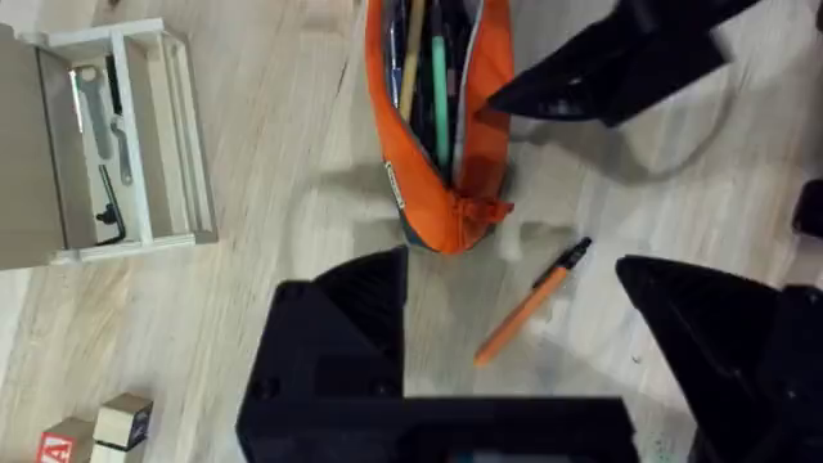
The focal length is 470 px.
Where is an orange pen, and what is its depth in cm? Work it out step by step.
Pixel: (549, 281)
Opposite edges: (474, 364), (589, 237)
Span in pixels = sqrt((589 - 474)^2 + (364 - 237)^2) = 171 px
Physical span ≈ 14.9 cm
Depth = focal length * physical span / span in pixels = 470 * 14.9 / 171 = 41.0 cm
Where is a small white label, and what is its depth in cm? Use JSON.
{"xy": [390, 169], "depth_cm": 35.9}
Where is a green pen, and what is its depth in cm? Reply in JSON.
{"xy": [439, 43], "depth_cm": 36.7}
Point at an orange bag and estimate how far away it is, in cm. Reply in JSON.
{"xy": [450, 216], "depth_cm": 33.1}
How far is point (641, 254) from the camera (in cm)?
40.8
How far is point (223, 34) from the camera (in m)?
0.416
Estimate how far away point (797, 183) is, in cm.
40.3
